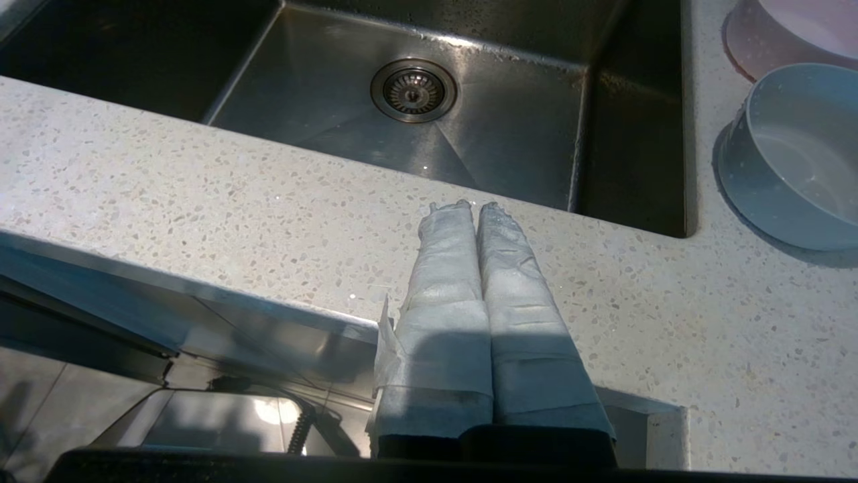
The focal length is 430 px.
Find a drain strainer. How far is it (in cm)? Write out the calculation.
Position in the image: (412, 89)
Edges: (371, 90), (455, 90)
Size in pixels = 455 - 371 = 84 px
Real size: about 12.2 cm
Distance from the camera = focal length * real size / size in pixels = 430 * 12.2 / 84 = 62.5 cm
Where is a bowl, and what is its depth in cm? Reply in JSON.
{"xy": [787, 156], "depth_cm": 29.9}
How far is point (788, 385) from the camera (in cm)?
23.1
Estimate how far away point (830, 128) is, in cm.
29.4
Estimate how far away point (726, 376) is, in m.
0.23
